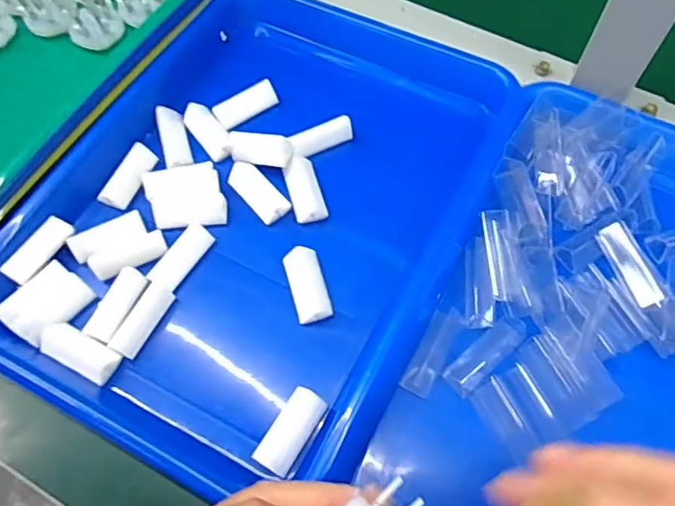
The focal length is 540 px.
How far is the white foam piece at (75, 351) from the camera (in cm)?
31.9
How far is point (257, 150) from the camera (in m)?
0.364
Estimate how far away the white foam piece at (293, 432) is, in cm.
30.3
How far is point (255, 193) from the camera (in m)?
0.364
